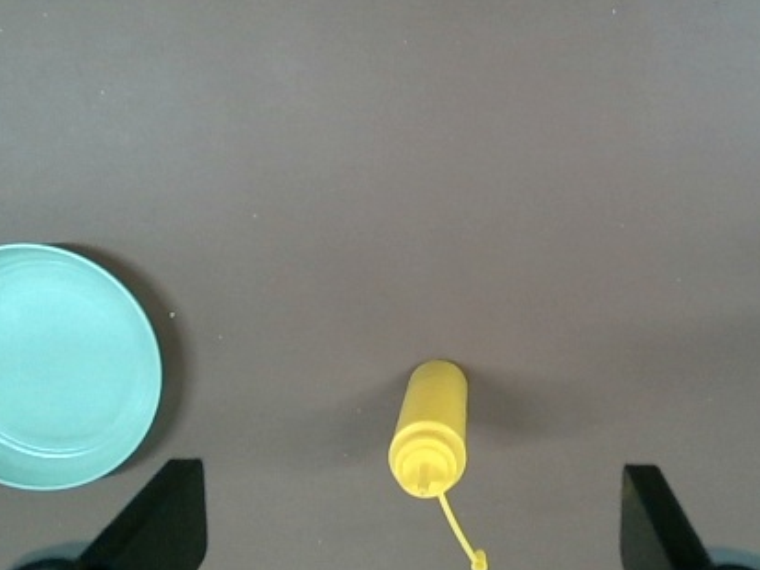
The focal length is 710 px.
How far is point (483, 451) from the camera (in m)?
0.581
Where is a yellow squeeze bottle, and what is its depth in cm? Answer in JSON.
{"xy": [427, 429], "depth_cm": 43.9}
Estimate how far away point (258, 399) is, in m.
0.578
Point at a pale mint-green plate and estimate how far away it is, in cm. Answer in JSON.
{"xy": [35, 364], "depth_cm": 57.1}
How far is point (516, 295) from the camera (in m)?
0.565
